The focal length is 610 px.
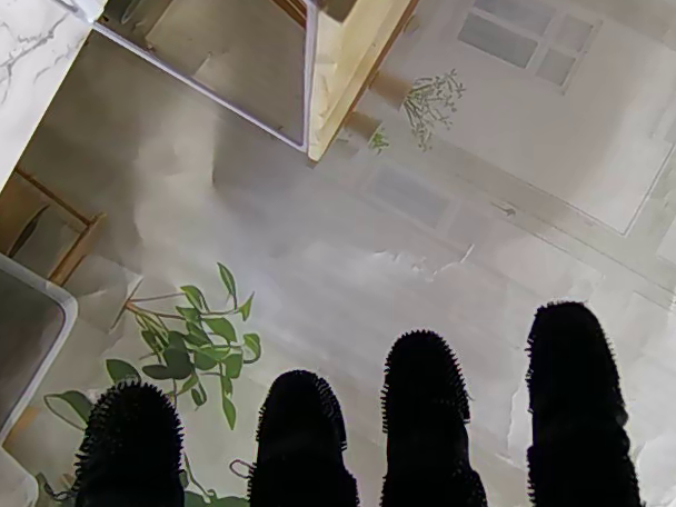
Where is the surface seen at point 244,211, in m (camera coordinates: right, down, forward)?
(-0.106, -0.049, 0.754)

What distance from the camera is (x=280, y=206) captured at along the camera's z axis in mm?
748

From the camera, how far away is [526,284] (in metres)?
0.678

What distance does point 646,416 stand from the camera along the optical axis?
659mm

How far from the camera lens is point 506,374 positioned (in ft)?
2.241

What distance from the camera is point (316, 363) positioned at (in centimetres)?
73.3

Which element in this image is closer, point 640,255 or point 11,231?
point 640,255

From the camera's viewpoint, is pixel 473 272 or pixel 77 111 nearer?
pixel 473 272

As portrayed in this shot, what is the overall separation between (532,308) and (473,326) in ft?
0.235

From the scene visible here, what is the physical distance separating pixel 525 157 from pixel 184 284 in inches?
16.51

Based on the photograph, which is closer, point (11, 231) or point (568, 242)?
point (568, 242)

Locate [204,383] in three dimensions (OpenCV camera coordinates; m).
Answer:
(-0.146, 0.147, 0.721)

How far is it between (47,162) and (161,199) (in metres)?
0.129

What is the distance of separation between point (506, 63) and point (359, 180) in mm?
226

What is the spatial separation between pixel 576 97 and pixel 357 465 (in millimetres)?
505

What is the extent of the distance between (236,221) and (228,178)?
5.3cm

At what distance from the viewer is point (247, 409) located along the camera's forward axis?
2.367 feet

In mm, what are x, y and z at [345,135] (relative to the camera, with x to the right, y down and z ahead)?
(12, -143, 751)

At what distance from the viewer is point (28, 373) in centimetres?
71.8

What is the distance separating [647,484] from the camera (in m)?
0.659

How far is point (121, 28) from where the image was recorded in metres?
0.773
